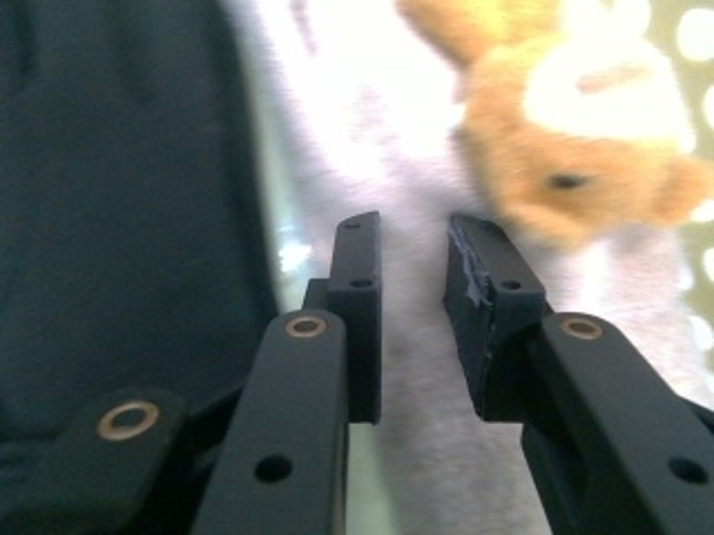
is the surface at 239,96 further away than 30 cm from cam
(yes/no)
no
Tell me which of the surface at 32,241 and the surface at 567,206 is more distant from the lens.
surface at 32,241
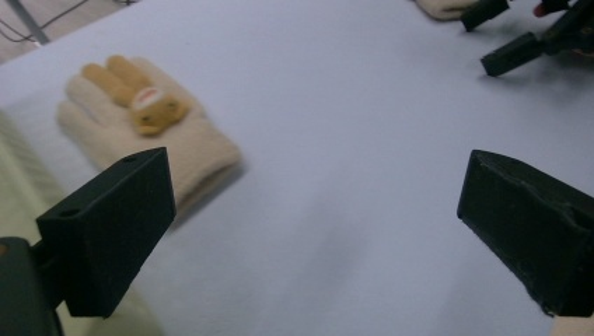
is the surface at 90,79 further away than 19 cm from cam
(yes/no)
yes
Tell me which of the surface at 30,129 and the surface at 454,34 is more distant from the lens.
surface at 454,34
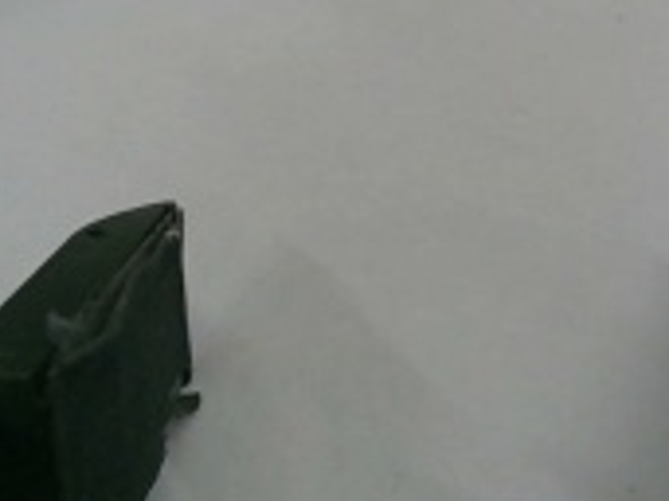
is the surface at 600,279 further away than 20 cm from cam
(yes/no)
no
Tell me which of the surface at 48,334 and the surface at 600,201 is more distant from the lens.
surface at 600,201
